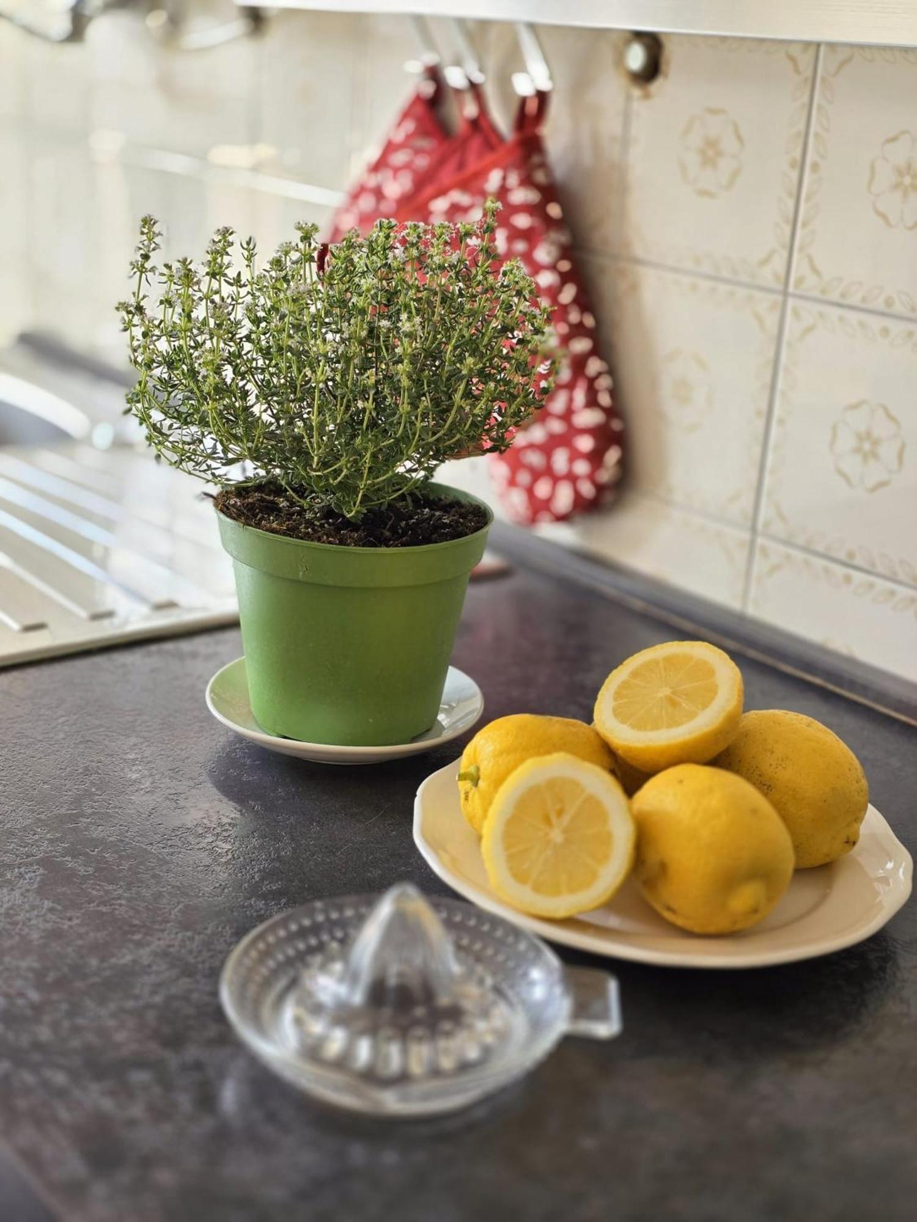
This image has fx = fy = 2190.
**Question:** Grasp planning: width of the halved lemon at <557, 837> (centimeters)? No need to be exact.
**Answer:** About 6cm

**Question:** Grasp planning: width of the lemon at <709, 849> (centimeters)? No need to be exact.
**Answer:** About 7cm

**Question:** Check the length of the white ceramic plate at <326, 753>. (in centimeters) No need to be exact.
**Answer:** About 13cm

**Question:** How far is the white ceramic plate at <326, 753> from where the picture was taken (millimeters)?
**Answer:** About 1086mm

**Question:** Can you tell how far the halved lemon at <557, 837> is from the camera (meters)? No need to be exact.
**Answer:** About 0.93m

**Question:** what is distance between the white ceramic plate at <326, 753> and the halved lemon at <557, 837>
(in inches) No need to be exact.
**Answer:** About 7in

